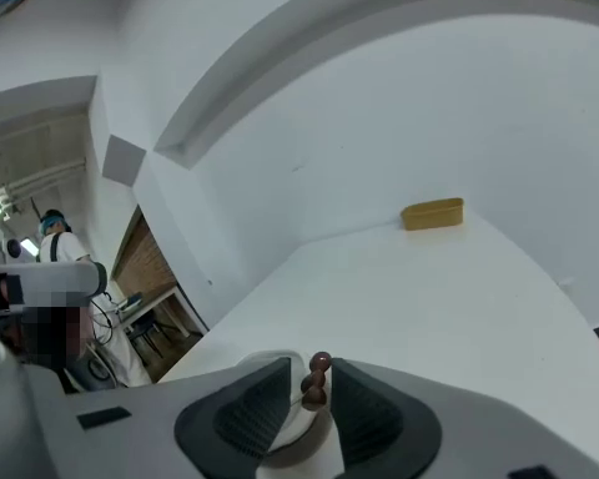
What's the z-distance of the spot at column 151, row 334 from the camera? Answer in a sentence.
The range from the camera to the spot at column 151, row 334 is 230.1 cm.
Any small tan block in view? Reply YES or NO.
YES
